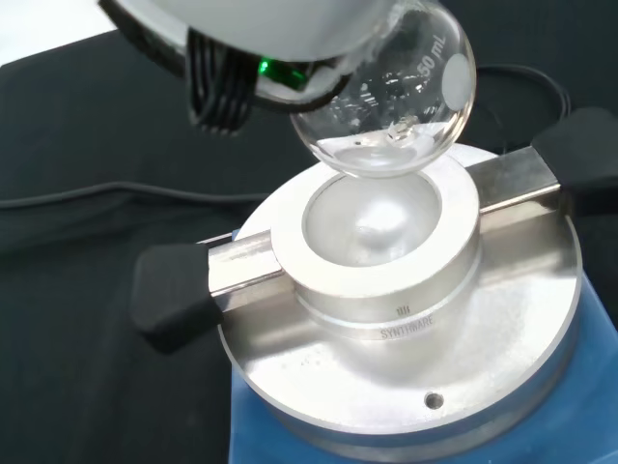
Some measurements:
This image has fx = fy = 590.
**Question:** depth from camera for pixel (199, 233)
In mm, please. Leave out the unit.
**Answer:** 414

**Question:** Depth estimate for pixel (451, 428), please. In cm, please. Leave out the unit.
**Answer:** 19.2

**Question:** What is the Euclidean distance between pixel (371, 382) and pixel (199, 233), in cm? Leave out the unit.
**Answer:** 23.8

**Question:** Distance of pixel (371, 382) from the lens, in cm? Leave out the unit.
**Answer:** 20.4

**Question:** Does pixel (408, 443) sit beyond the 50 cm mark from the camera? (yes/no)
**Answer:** No.

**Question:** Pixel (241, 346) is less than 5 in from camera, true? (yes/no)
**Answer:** No.

